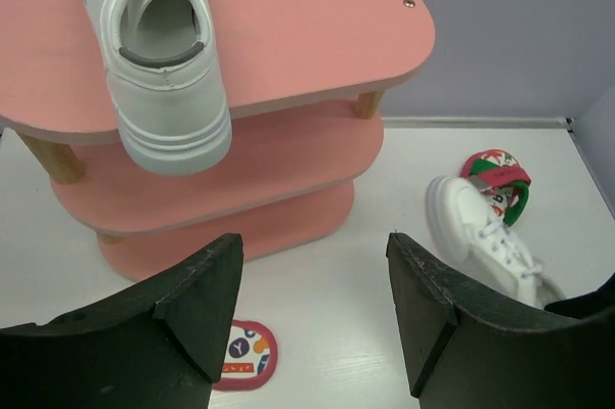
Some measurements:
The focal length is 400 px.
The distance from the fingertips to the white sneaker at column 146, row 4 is 191 mm.
